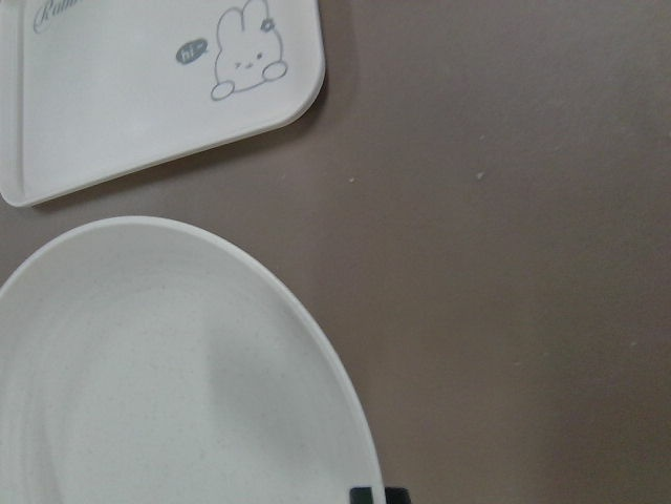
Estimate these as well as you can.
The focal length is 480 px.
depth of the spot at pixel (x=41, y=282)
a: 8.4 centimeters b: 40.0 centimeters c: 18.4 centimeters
c
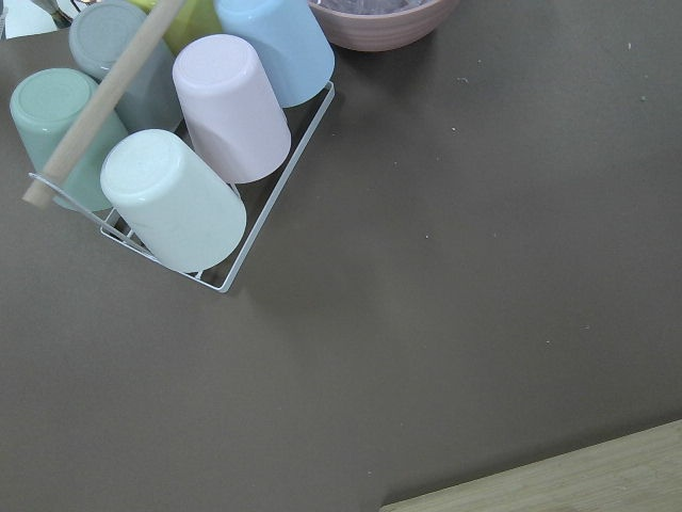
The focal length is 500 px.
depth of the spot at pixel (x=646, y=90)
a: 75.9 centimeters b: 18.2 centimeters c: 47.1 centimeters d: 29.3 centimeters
c
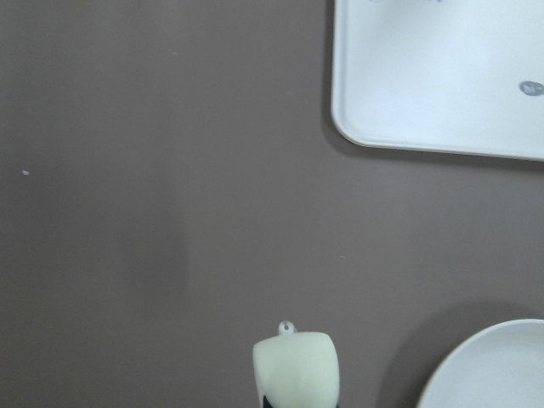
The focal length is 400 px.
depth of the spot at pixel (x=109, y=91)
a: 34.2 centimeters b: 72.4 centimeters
a
